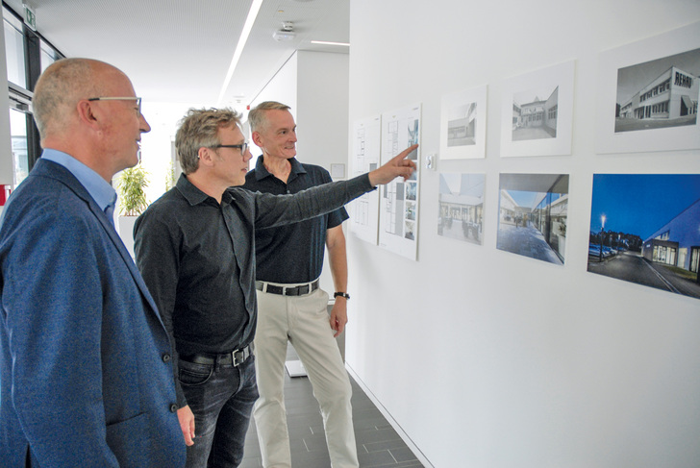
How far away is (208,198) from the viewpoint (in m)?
1.64

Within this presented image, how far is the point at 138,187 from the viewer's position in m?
7.88

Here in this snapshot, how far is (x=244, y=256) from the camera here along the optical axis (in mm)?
1721

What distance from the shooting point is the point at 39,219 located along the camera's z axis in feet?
2.99

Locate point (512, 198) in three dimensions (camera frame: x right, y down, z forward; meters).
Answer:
(0.60, -0.13, 1.81)

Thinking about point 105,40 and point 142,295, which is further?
point 105,40

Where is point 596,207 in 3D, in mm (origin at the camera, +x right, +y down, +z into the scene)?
(715, -78, 1412)

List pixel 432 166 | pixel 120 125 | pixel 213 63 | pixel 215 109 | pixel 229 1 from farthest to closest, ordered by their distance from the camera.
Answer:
pixel 213 63
pixel 229 1
pixel 432 166
pixel 215 109
pixel 120 125

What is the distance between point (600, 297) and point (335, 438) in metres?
1.48

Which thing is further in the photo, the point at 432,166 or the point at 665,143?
the point at 432,166

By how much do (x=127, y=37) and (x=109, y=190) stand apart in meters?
5.35

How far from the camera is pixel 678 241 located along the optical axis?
3.90 feet

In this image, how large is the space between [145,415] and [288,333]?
1.38 m

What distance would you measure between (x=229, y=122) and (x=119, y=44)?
520 centimetres

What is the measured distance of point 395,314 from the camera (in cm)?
290

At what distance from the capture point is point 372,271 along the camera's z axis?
10.8 feet

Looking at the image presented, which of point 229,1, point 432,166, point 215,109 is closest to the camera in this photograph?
point 215,109

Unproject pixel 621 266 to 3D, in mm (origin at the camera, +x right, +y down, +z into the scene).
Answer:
(753, 91, 1349)

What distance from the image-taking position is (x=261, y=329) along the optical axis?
2.42 metres

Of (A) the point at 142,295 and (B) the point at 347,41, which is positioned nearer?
(A) the point at 142,295

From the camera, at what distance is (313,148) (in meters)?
5.93

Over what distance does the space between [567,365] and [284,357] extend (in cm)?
141

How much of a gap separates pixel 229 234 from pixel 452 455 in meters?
1.49
